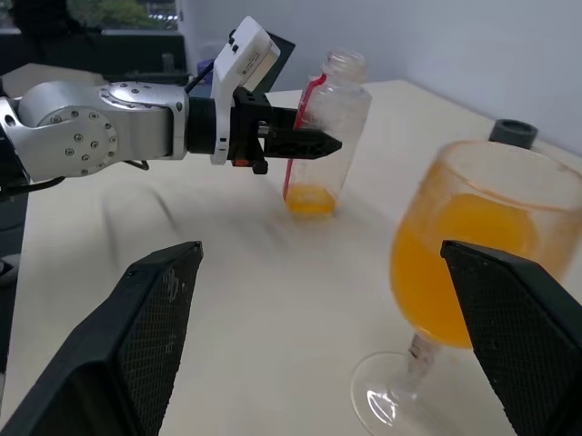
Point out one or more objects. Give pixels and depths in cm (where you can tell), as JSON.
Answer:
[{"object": "orange drink", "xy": [424, 282]}, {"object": "bottle", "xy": [325, 128], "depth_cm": 32.4}]

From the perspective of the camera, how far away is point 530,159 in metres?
0.153

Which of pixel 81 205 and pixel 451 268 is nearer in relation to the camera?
pixel 451 268

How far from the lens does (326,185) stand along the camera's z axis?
0.372 m

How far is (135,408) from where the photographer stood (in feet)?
0.204

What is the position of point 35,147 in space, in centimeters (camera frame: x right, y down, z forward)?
(-17.0, -4.8, 24.1)

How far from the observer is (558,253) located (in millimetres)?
139

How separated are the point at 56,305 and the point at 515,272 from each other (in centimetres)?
32.6

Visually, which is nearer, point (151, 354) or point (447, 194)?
point (151, 354)

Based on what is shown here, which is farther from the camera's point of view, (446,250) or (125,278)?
(446,250)

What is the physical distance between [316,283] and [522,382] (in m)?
0.259

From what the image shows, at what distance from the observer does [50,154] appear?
249mm

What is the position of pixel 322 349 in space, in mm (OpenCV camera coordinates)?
(28, 100, 273)

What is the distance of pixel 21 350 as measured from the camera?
25.5cm

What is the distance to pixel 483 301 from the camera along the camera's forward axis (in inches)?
3.31

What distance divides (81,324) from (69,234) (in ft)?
1.124

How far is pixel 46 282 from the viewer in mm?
307

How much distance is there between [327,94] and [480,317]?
25.7 centimetres
